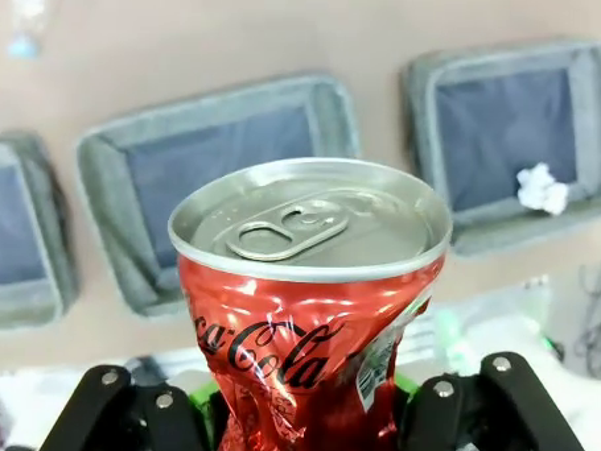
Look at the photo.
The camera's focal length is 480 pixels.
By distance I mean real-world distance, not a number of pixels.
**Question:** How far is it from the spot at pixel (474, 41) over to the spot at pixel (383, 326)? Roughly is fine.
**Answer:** Approx. 53 cm.

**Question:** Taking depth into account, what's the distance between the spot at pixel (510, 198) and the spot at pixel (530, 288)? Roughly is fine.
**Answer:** Approx. 31 cm.

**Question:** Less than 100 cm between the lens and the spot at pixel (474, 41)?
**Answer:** Yes.

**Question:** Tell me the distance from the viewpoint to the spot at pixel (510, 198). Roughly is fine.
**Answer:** Approx. 59 cm.

